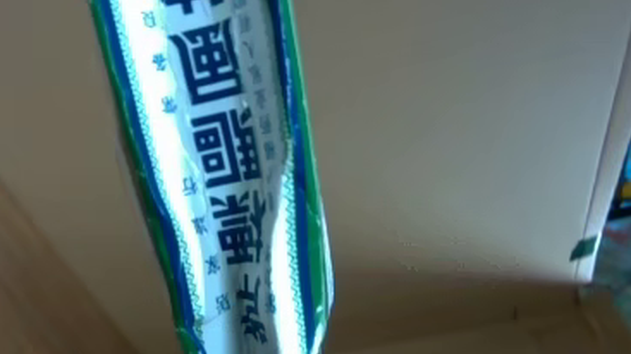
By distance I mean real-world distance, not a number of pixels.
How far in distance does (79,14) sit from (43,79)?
0.297 feet

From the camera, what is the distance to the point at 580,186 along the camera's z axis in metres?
0.79

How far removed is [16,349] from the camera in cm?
59.8

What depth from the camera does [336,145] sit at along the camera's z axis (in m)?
0.67

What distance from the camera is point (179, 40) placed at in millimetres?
67

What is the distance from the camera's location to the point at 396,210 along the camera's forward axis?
763 millimetres

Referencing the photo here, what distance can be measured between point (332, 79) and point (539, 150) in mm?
294

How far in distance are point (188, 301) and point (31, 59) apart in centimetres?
56.5

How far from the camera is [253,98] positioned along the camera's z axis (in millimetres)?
69

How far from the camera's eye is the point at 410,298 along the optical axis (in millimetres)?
904

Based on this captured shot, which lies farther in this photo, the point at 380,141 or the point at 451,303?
the point at 451,303

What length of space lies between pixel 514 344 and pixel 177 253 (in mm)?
992

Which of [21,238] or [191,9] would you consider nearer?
[191,9]

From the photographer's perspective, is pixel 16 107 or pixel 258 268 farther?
pixel 16 107

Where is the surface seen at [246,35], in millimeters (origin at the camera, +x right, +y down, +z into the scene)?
(-9, -17, 68)

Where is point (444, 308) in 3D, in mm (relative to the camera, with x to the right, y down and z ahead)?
(205, 213, 935)

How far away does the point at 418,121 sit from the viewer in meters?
0.67
